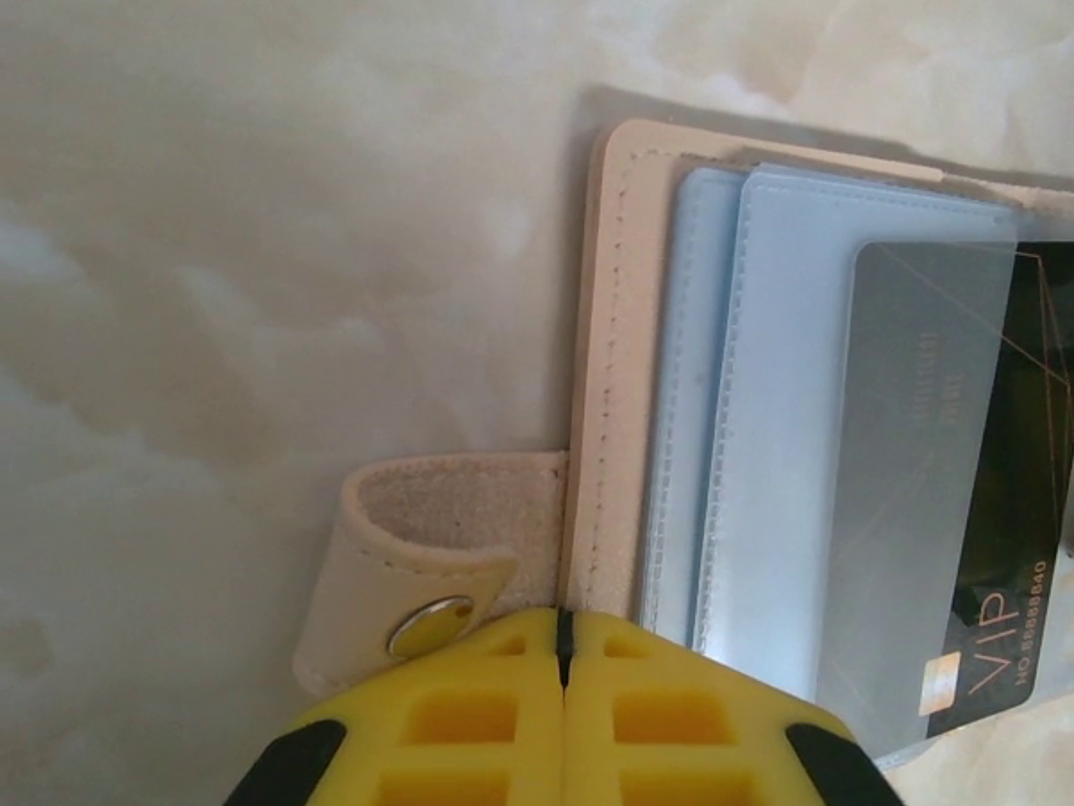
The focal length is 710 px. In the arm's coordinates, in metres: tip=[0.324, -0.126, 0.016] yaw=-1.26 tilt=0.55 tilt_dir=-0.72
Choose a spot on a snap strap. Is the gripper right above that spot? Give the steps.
Snap strap: at (422, 565)
Spot straight below the gripper: (553, 635)
Offset right in the picture ~ -0.020 m
Offset up in the picture ~ 0.018 m
Picture right, in the arm's axes = (cos(yaw), sin(yaw)) = (cos(-1.26), sin(-1.26)) = (0.306, -0.952)
Picture up, in the arm's axes = (-sin(yaw), cos(yaw)) = (0.952, 0.306)
Move = offset right * picture right + offset up * picture up = -0.020 * (0.306, -0.952) + 0.018 * (0.952, 0.306) = (0.011, 0.025) m
Target = tip + move = (0.324, -0.126) + (0.011, 0.025) = (0.335, -0.101) m
Length of the move = sqrt(0.011**2 + 0.025**2) = 0.027 m
Lined up (within 0.02 m)? 0.027 >= 0.02, so no
